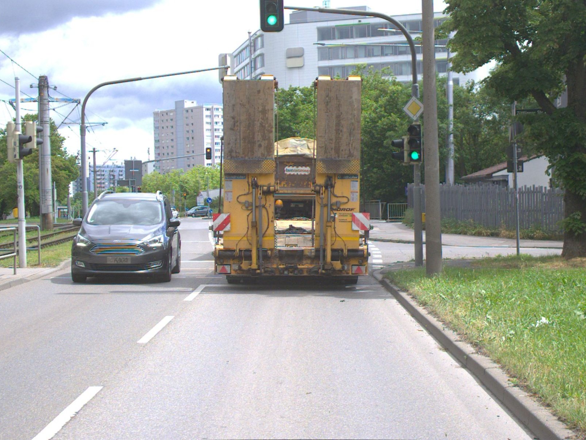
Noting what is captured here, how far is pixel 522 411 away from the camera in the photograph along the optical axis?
8.87 meters

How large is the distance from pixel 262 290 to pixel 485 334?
8.65 metres

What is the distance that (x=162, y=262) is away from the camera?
902 inches

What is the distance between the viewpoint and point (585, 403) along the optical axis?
8308 millimetres

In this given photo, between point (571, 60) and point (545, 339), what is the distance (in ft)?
56.1

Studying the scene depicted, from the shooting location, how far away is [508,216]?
48.2 m

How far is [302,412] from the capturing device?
9.22 metres

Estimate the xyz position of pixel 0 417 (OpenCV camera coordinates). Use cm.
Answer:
(-208, 139, 894)

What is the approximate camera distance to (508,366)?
414 inches

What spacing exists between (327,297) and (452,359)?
297 inches

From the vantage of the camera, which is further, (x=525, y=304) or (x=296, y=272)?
(x=296, y=272)

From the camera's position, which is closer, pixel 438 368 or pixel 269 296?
pixel 438 368

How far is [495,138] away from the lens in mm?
74062

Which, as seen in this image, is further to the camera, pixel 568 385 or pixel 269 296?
pixel 269 296

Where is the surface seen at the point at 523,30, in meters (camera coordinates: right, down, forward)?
(4.61, -3.76, 25.05)

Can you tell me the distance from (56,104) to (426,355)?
193ft

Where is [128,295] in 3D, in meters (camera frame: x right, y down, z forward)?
(-2.56, 1.17, 19.56)

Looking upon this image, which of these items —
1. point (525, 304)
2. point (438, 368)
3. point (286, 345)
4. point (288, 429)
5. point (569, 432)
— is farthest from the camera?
point (525, 304)

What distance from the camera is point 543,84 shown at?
24.7 metres

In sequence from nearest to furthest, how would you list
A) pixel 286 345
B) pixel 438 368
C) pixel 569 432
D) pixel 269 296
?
pixel 569 432 < pixel 438 368 < pixel 286 345 < pixel 269 296

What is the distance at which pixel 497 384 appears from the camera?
1004 centimetres

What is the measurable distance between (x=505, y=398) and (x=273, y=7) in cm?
1851

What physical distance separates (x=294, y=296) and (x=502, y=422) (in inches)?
430
